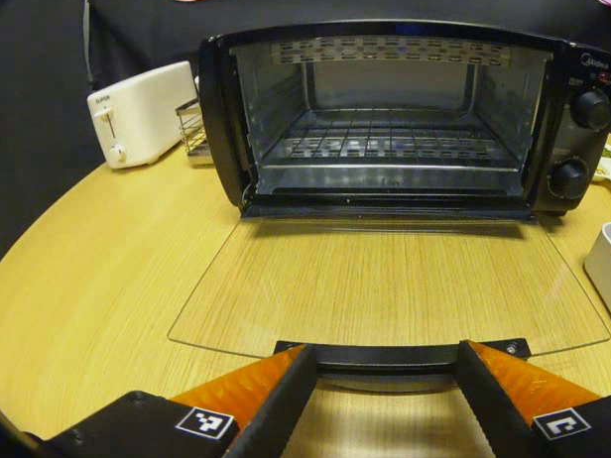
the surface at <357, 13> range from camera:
45.5 centimetres
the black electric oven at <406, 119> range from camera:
36.4 centimetres
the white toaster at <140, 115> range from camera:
40.3 centimetres
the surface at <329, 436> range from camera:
13.5 centimetres
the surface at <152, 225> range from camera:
32.8 centimetres
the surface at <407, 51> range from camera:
17.7 centimetres
